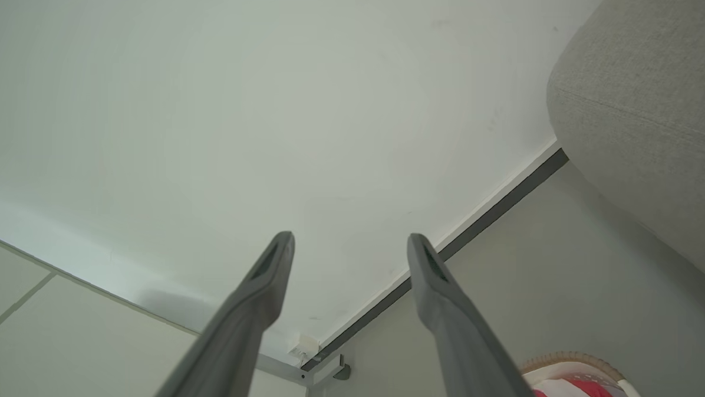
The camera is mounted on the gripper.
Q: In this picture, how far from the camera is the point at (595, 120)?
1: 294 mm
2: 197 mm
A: 1: 294 mm
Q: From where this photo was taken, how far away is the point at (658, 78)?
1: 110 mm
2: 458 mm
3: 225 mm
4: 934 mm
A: 3: 225 mm
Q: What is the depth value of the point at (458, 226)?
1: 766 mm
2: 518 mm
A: 1: 766 mm
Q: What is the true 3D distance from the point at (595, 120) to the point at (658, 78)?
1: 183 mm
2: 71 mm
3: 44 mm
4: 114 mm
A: 2: 71 mm
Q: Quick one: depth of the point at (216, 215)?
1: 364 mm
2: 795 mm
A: 2: 795 mm
